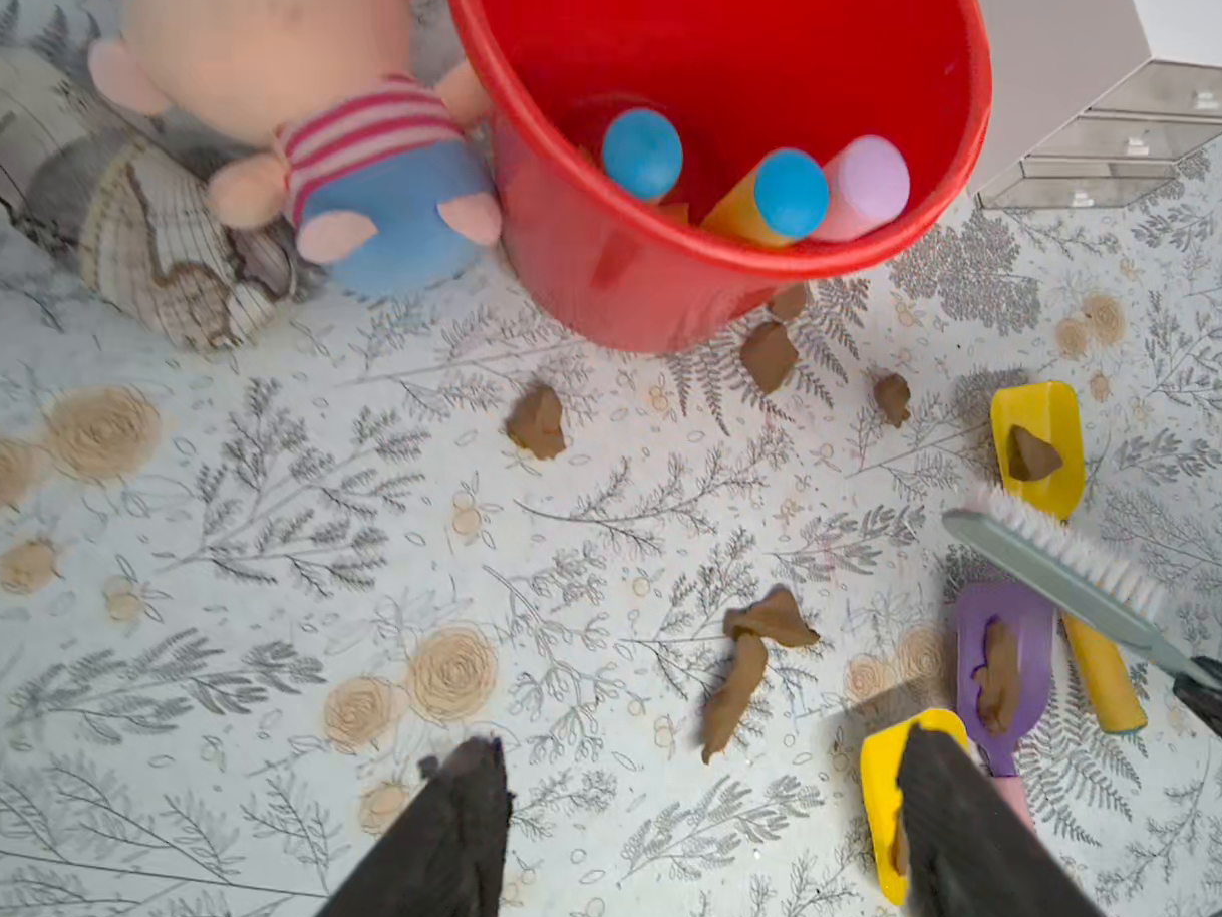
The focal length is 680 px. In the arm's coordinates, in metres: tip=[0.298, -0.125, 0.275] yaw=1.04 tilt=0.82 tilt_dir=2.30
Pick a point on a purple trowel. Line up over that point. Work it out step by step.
Purple trowel: at (1033, 637)
Where the gripper would land: (527, 647)
Gap right in the image ~ 0.299 m
Gap up in the image ~ 0.000 m
Image right, in the arm's axes = (cos(yaw), sin(yaw)) = (cos(1.04), sin(1.04)) = (0.506, 0.862)
Image up, in the arm's axes = (-sin(yaw), cos(yaw)) = (-0.862, 0.506)
Move = gap right * image right + gap up * image up = 0.299 * (0.506, 0.862) + 0.000 * (-0.862, 0.506) = (0.151, 0.258) m
Target = tip + move = (0.298, -0.125) + (0.151, 0.258) = (0.449, 0.133) m
Length of the move = sqrt(0.151**2 + 0.258**2) = 0.299 m
Lined up before the move (within 0.02 m)? 0.299 >= 0.02, so no
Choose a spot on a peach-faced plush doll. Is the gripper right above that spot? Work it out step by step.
Peach-faced plush doll: at (345, 127)
Where the gripper would land: (527, 647)
Gap right in the image ~ -0.096 m
Gap up in the image ~ 0.200 m
Image right, in the arm's axes = (cos(yaw), sin(yaw)) = (cos(1.04), sin(1.04)) = (0.506, 0.862)
Image up, in the arm's axes = (-sin(yaw), cos(yaw)) = (-0.862, 0.506)
Move = gap right * image right + gap up * image up = -0.096 * (0.506, 0.862) + 0.200 * (-0.862, 0.506) = (-0.221, 0.018) m
Target = tip + move = (0.298, -0.125) + (-0.221, 0.018) = (0.077, -0.107) m
Length of the move = sqrt((-0.221)**2 + 0.018**2) = 0.222 m
Lined up (within 0.02 m)? 0.222 >= 0.02, so no
